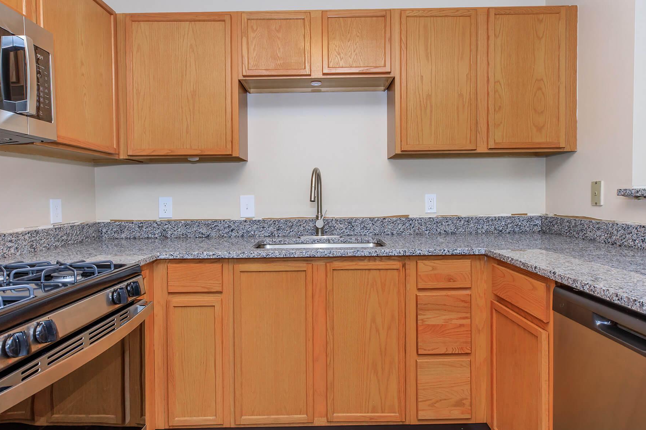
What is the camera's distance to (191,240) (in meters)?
2.31

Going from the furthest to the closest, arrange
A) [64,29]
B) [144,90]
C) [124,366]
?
[144,90], [64,29], [124,366]

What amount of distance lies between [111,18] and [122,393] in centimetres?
173

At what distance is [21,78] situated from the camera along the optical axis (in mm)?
1267

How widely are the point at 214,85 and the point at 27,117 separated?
962 millimetres

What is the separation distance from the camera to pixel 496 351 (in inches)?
72.0

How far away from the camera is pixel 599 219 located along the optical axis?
1983 millimetres

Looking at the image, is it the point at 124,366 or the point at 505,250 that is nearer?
the point at 124,366

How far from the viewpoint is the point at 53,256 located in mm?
1778

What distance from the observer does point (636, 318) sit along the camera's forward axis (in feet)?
3.33

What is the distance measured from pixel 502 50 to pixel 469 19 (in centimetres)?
22

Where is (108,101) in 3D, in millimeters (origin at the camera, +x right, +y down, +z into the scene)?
(-1018, -537, 2024)

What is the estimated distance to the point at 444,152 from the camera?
221cm

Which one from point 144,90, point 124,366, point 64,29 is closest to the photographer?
point 124,366

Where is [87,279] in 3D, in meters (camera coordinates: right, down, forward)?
(-0.68, 0.19, 1.23)

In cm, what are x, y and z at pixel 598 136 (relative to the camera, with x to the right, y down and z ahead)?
(127, -36, 199)

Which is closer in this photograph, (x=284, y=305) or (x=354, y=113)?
(x=284, y=305)

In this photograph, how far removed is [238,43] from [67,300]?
149 cm

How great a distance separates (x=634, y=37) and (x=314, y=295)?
1.69 metres

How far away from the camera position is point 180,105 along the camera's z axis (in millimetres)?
2134

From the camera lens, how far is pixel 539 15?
7.05 feet

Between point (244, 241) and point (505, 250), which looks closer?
point (505, 250)

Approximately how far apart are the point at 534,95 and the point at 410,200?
820 mm
